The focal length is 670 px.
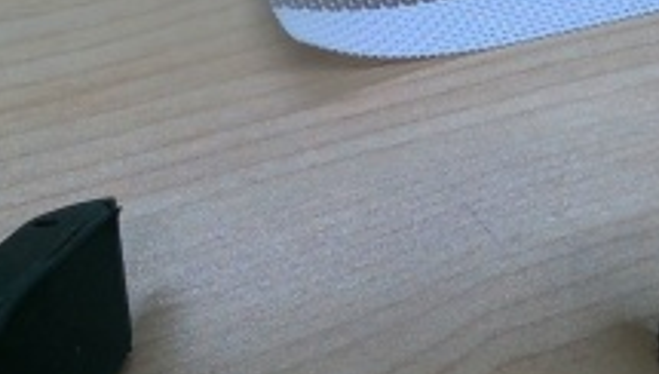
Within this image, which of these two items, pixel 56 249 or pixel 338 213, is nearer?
pixel 56 249

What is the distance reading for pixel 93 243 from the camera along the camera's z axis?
8.0 cm

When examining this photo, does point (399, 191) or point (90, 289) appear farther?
point (399, 191)

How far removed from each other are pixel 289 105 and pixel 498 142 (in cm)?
3.8

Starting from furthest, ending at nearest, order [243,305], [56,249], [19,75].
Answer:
[19,75], [243,305], [56,249]

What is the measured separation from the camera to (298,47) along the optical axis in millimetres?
129

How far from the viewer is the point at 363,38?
125 mm

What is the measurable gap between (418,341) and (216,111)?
5.5 cm

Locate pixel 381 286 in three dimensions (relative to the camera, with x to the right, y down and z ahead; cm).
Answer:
(0.8, 1.6, 10.5)

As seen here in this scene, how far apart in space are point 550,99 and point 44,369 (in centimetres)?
9.5

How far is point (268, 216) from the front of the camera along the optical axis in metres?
0.111

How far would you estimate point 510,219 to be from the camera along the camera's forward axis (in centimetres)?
11.1

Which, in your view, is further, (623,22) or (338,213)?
(623,22)

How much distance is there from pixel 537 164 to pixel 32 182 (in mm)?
88

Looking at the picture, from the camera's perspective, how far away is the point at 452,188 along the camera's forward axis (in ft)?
0.374

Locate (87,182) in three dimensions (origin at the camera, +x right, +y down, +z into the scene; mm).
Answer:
(-41, -1, 114)

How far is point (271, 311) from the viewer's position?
103mm

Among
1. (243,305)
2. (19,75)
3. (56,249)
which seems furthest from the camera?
(19,75)

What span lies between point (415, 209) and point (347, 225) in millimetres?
12

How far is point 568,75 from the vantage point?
0.126 metres

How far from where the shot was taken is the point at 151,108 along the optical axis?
0.122 meters

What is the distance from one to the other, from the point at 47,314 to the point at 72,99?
0.062 metres

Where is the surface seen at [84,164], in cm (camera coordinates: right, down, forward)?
(-4.3, -0.4, 11.6)
